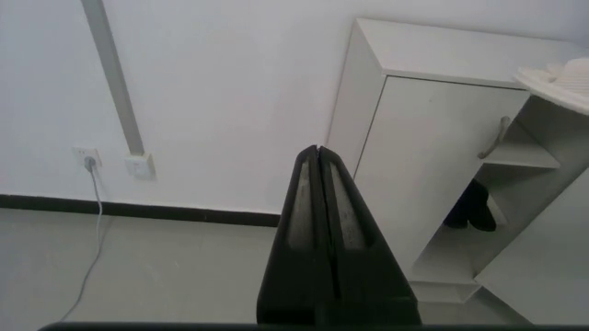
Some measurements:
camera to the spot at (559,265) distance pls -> 26.8 in
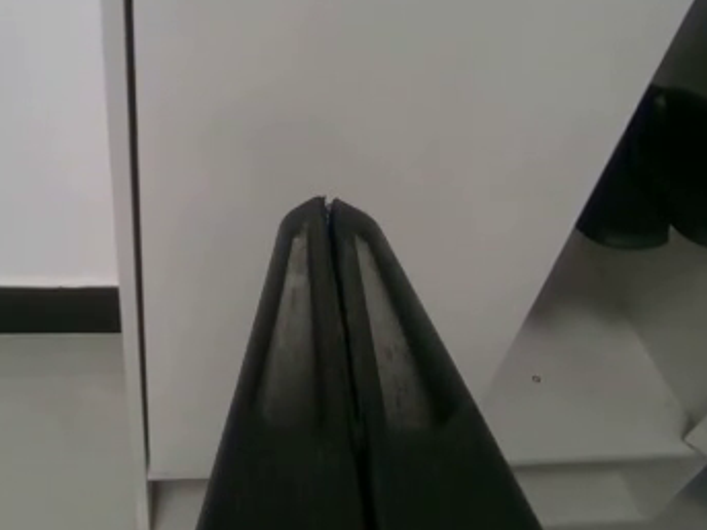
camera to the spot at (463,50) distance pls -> 10.7 in
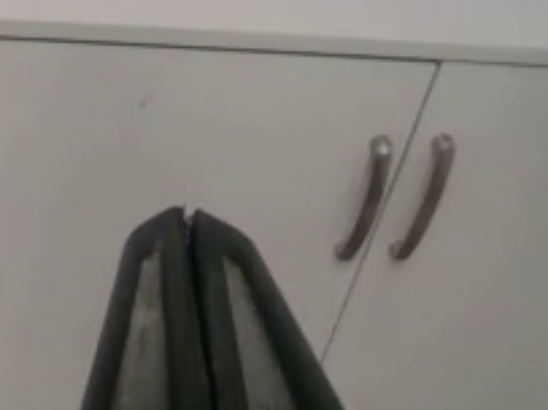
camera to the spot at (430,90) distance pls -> 18.8 in
